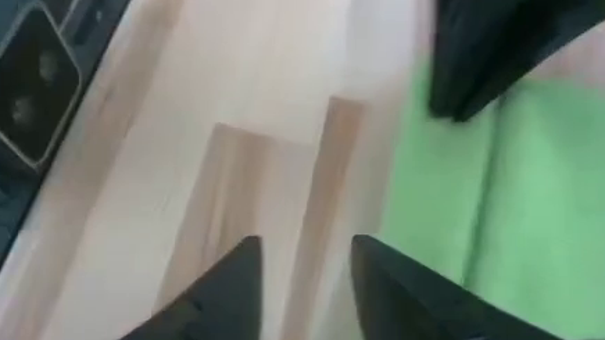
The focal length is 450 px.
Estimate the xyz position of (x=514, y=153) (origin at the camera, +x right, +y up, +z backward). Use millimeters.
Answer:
(88, 7, -197)

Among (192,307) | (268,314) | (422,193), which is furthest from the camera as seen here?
(422,193)

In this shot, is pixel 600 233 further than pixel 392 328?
Yes

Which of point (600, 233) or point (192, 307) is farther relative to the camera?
point (600, 233)

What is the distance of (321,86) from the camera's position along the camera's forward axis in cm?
20.1

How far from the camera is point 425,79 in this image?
0.696ft

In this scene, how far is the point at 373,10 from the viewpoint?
0.742 ft

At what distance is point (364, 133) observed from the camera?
194 millimetres

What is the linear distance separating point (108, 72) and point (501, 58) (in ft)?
0.510

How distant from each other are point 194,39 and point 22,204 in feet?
0.327

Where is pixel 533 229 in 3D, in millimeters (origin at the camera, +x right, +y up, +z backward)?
(91, -24, -186)

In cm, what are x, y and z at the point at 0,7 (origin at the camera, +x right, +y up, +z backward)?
(-9.1, 4.9, -12.8)

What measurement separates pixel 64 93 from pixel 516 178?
181 mm

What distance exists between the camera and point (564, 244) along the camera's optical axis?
7.27 inches

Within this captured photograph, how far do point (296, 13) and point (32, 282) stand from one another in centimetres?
16.1

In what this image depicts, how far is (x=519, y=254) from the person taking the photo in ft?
0.593

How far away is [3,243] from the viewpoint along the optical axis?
0.149 metres

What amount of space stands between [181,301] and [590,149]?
0.199 meters

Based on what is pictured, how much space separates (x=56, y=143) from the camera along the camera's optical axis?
0.165 meters

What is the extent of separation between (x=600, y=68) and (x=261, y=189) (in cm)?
18.2

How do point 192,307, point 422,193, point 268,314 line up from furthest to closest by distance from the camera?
point 422,193 > point 268,314 > point 192,307

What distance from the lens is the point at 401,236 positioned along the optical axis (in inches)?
6.97

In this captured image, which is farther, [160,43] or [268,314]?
[160,43]
